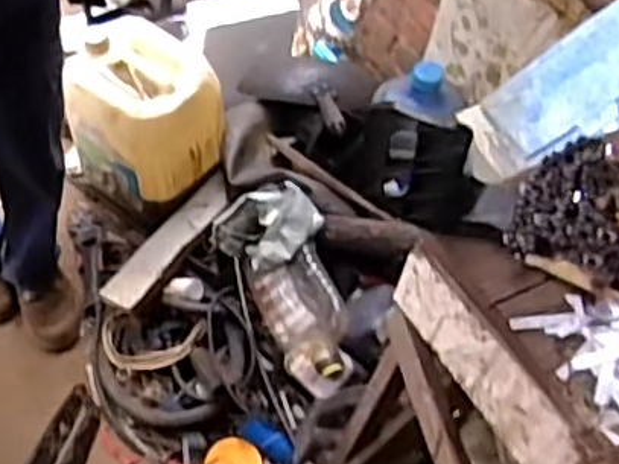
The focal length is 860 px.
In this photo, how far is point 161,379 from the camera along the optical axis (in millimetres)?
1571

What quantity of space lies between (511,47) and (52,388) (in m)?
1.029

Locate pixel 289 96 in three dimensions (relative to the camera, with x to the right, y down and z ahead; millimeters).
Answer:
(-41, -273, 1750)

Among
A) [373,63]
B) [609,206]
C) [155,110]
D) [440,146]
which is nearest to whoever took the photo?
[440,146]

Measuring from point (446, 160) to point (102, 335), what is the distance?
3.285ft

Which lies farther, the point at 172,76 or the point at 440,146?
the point at 172,76

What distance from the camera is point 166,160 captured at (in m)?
1.597

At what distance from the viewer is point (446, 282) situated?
32.96 inches

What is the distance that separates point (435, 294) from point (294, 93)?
958mm

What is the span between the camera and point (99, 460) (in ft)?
4.747

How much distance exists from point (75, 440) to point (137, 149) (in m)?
0.988

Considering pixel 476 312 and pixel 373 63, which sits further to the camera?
pixel 373 63

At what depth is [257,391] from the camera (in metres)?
1.551

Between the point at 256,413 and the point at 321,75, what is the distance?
26.33 inches

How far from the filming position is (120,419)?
154.3 centimetres

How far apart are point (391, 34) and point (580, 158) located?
44.84 inches

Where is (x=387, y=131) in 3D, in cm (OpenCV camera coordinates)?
(6.4, -8.7, 76.7)

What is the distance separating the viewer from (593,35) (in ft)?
4.545

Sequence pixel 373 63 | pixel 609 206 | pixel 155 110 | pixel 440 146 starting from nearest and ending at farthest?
pixel 440 146 → pixel 609 206 → pixel 155 110 → pixel 373 63

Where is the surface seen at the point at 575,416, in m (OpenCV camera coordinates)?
(0.207, 0.146, 0.758)

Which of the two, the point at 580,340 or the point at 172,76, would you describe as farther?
the point at 172,76

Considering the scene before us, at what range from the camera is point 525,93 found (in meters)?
1.430

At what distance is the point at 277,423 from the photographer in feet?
5.024
